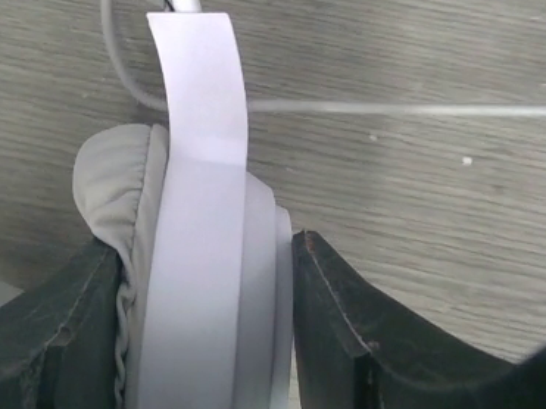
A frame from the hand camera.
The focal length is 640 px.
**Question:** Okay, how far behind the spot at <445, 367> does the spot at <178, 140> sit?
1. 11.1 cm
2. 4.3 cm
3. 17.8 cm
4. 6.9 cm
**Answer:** 4

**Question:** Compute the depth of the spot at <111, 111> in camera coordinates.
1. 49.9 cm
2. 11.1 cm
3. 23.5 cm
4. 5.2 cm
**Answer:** 3

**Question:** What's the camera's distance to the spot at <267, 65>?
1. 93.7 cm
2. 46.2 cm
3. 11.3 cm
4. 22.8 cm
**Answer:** 4

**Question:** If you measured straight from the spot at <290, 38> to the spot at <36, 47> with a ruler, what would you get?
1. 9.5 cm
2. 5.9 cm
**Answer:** 1

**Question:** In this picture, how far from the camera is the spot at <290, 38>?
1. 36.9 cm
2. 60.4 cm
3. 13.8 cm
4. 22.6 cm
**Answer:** 4

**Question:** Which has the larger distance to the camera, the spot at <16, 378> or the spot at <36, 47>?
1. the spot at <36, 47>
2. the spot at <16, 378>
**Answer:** 1

